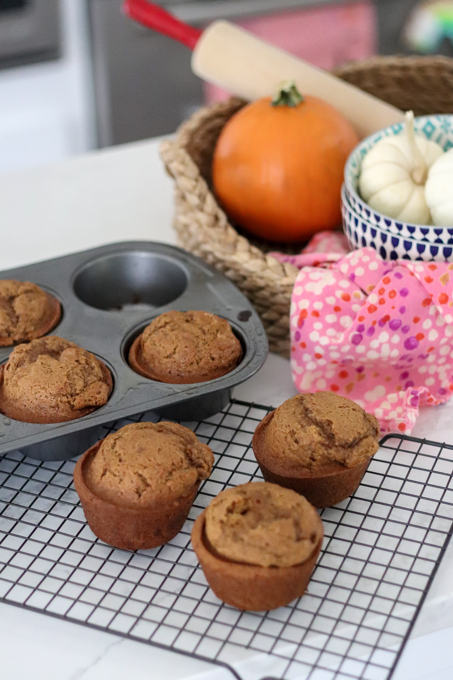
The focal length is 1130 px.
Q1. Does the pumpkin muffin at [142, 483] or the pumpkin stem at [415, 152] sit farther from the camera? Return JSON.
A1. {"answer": "pumpkin stem"}

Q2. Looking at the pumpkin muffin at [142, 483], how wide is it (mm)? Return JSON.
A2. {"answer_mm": 77}

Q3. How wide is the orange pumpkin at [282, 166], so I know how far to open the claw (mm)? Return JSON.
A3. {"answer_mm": 122}

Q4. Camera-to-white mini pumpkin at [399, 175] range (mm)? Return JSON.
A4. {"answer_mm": 857}

